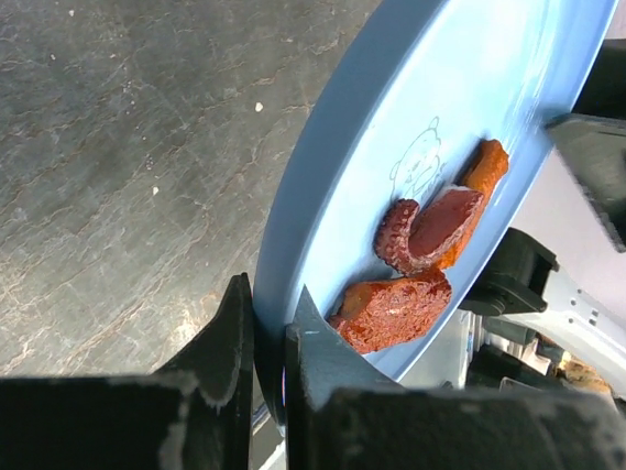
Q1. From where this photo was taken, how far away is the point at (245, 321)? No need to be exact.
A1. 10 cm.

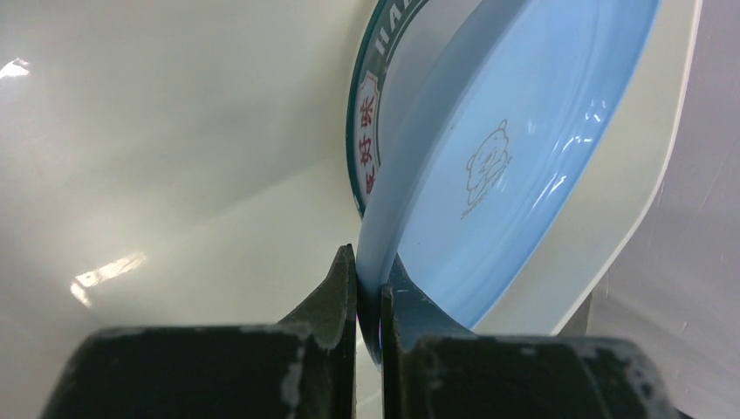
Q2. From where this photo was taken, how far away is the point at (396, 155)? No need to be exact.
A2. 10 cm.

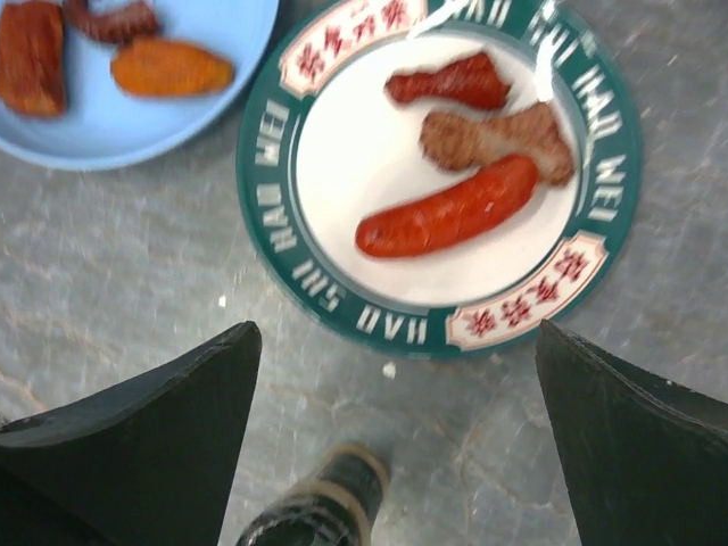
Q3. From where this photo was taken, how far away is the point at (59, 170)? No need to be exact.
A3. 30 cm.

